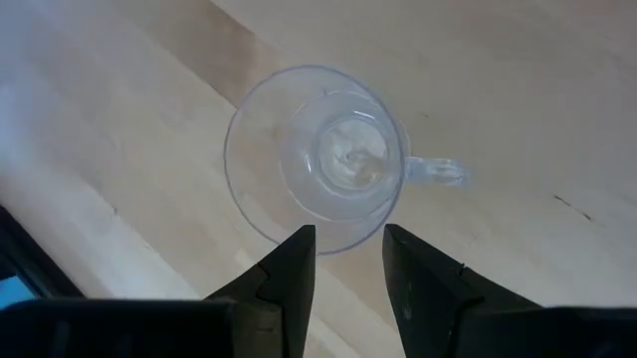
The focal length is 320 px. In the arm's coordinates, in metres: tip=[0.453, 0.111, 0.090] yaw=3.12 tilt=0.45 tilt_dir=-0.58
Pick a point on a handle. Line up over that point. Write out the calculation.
Handle: at (439, 170)
Going straight down, the gripper lands at: (395, 198)
Error right in the image ≈ 0.024 m
Error up in the image ≈ 0.018 m
Image right, in the arm's axes = (cos(yaw), sin(yaw)) = (cos(3.12), sin(3.12)) = (-1.000, 0.022)
Image up, in the arm's axes = (-sin(yaw), cos(yaw)) = (-0.022, -1.000)
Move = error right × image right + error up × image up = 0.024 × (-1.000, 0.022) + 0.018 × (-0.022, -1.000) = (-0.024, -0.017) m
Target = tip + move = (0.453, 0.111) + (-0.024, -0.017) = (0.429, 0.094) m
Distance to move = √((-0.024)² + (-0.017)²) = 0.029 m
Lined up already (within 0.02 m)? 0.029 ≥ 0.02, so no
